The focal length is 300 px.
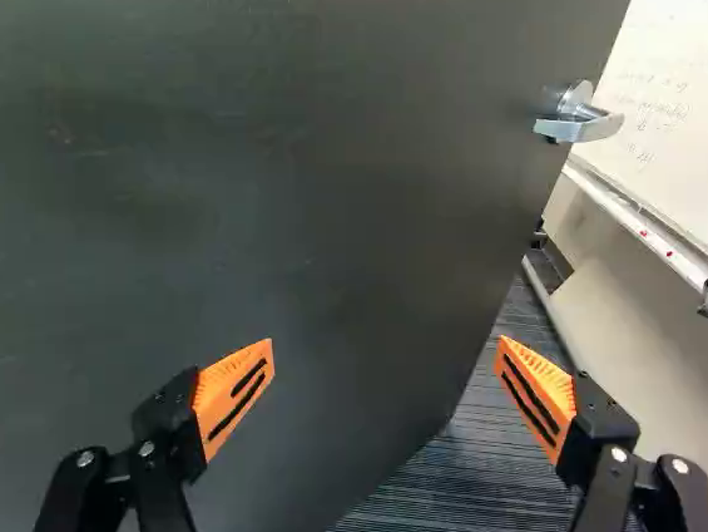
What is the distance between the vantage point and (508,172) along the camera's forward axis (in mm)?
410

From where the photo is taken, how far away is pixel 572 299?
133.5cm

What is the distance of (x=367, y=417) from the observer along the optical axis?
582 mm

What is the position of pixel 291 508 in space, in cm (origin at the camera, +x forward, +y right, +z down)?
(59.2, -12.7, 49.1)

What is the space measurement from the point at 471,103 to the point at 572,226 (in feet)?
5.96

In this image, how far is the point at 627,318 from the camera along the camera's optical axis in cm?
101.8

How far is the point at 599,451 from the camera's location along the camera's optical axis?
96 millimetres

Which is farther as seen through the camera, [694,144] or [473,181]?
[694,144]

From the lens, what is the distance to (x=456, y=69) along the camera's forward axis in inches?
10.78

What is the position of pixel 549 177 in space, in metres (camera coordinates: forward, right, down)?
(0.484, 0.331, -0.151)

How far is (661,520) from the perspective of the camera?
0.277 feet

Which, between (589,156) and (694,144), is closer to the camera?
(694,144)

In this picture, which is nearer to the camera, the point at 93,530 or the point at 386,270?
the point at 93,530

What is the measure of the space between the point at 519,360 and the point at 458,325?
488 mm

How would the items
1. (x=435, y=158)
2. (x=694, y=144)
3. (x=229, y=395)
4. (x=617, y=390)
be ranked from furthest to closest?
(x=617, y=390) > (x=694, y=144) > (x=435, y=158) > (x=229, y=395)

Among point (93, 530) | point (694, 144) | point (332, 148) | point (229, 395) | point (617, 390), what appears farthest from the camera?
point (617, 390)

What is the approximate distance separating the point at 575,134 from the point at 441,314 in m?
0.33

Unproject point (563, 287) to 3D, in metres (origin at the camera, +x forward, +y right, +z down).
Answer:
(1.426, 1.062, 0.108)

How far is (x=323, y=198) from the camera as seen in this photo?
10.73 inches

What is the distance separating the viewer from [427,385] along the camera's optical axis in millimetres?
693

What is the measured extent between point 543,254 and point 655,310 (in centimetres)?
106.3

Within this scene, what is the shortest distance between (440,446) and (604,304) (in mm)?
883
